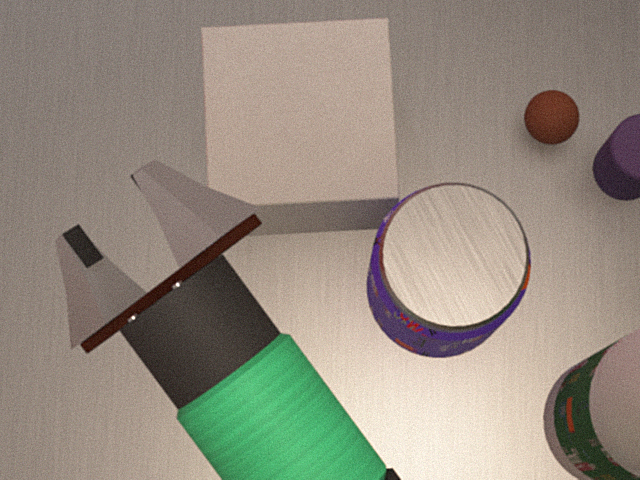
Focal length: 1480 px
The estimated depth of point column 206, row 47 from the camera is 805 mm.
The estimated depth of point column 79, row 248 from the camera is 681 mm.
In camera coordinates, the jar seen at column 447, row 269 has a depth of 756 mm.
